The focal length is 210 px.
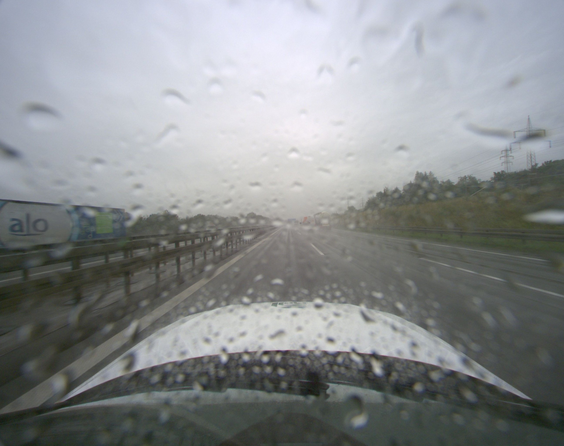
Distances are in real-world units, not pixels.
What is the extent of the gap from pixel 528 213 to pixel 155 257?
22.5 meters

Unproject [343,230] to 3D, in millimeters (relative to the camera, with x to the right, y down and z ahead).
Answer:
(11731, 1659, 42691)

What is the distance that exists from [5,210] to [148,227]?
3133cm

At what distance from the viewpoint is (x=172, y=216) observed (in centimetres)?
5320

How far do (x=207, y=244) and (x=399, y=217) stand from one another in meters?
32.2

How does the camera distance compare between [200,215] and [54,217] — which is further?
[200,215]

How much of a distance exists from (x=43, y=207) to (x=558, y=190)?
38.2 m

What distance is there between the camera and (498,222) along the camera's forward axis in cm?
1588

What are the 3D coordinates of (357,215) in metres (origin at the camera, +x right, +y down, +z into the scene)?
(14.28, -1.23, 41.89)

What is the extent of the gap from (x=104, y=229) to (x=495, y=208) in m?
35.5

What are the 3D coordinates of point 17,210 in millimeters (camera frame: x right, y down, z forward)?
(-17729, -728, 13937)

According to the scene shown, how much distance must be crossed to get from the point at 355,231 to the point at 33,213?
41646 millimetres

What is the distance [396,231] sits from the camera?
23.4 meters

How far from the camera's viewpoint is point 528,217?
47.9 ft

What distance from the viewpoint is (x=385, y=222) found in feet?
118

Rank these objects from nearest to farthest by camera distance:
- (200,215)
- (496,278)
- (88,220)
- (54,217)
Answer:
(496,278)
(54,217)
(88,220)
(200,215)

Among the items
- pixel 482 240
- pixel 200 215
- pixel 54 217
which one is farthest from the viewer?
pixel 200 215

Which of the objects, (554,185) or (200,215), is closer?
(554,185)

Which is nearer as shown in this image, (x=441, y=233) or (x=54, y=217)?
(x=54, y=217)

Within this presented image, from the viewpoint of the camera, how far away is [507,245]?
11518mm

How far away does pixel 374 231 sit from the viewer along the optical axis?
29.2 m

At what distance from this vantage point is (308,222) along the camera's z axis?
104 feet

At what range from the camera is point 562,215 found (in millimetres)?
13159
